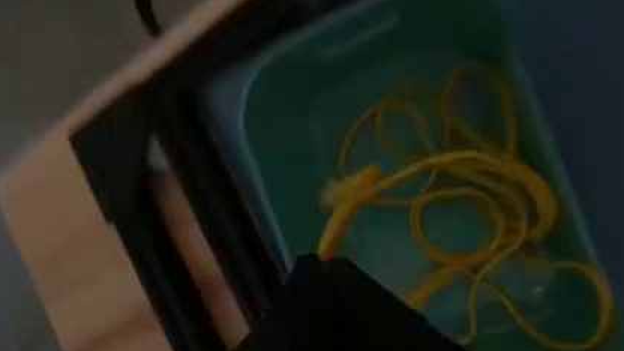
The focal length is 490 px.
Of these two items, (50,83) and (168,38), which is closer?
(168,38)

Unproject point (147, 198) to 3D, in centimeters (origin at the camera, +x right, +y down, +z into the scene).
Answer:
(-9.9, 1.4, 28.8)

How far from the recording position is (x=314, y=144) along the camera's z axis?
23.9cm

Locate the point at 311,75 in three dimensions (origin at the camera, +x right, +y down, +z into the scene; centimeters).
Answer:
(-0.1, -4.4, 21.9)

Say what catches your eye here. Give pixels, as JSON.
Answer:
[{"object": "yellow band", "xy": [339, 213]}]

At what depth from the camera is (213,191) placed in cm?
25.9

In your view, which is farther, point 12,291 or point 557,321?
point 12,291

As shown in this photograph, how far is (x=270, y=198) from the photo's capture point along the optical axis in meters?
0.20

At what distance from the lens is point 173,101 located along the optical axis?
265 millimetres

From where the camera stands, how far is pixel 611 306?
0.20 metres

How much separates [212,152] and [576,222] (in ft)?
0.59

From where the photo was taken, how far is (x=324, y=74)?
8.75 inches

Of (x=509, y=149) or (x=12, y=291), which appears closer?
(x=509, y=149)

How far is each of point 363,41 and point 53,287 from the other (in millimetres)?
281

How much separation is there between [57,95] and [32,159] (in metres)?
1.30

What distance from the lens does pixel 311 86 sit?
0.23 meters

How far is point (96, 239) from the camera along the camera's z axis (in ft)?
1.03

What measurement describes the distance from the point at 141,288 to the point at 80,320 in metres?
0.07
